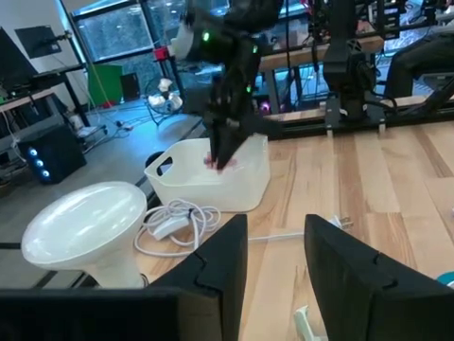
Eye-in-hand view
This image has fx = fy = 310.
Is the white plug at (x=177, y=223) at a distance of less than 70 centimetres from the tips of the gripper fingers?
Yes.
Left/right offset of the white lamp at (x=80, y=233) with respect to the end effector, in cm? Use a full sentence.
The arm's lateral step to align the jaws with the white lamp at (x=80, y=233) is 13.1 centimetres to the left.
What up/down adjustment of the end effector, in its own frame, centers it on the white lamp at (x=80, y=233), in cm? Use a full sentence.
In the gripper's frame, the white lamp at (x=80, y=233)'s up/down displacement from the approach line is 5.9 centimetres down.
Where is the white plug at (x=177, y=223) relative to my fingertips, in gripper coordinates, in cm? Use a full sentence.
In the tool frame, the offset from the fingertips to the white plug at (x=177, y=223) is 11.9 centimetres to the left, 17.0 centimetres down and 30.9 centimetres forward.
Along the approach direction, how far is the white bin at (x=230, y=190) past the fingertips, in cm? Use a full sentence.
In the pointing direction, the distance still to close between the jaws and the white bin at (x=230, y=190) is 33.4 centimetres.
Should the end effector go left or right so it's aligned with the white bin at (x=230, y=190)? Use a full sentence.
To center on the white bin at (x=230, y=190), the arm must translate left.
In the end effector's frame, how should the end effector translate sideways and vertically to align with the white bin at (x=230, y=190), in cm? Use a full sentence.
In the end effector's frame, pointing the fingers straight at the white bin at (x=230, y=190) calls for a shift of 4.1 centimetres to the left and 12.9 centimetres down.
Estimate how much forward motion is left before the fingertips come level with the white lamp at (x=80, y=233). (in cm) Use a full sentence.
The approach depth from the fingertips to the white lamp at (x=80, y=233) is about 9.3 centimetres.
